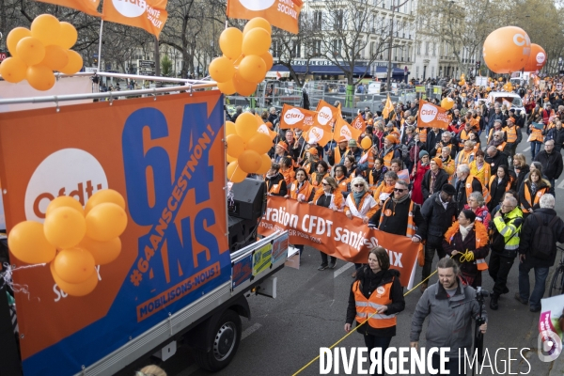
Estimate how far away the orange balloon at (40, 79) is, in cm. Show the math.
Edge pixels: (26, 78), (55, 78)
Real span ~ 31.2 cm
Span in the image = 55 - 26 = 29 px
Focal length ~ 520 px
Depth = focal length * real span / span in the image = 520 * 31.2 / 29 = 559.4 cm
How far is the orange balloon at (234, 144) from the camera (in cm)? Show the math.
Edge pixels: (235, 134), (235, 158)
Real span ~ 25.9 cm
Span in the image = 158 - 134 = 24 px
Depth = focal length * real span / span in the image = 520 * 25.9 / 24 = 561.2 cm
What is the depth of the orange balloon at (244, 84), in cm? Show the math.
Edge pixels: (233, 76), (255, 91)
Real span ~ 27.0 cm
Span in the image = sqrt((255 - 233)**2 + (91 - 76)**2) = 27 px
Depth = focal length * real span / span in the image = 520 * 27.0 / 27 = 520.0 cm
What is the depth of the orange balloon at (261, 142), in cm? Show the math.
Edge pixels: (250, 138), (271, 147)
Real span ~ 25.5 cm
Span in the image = sqrt((271 - 250)**2 + (147 - 138)**2) = 23 px
Depth = focal length * real span / span in the image = 520 * 25.5 / 23 = 576.5 cm
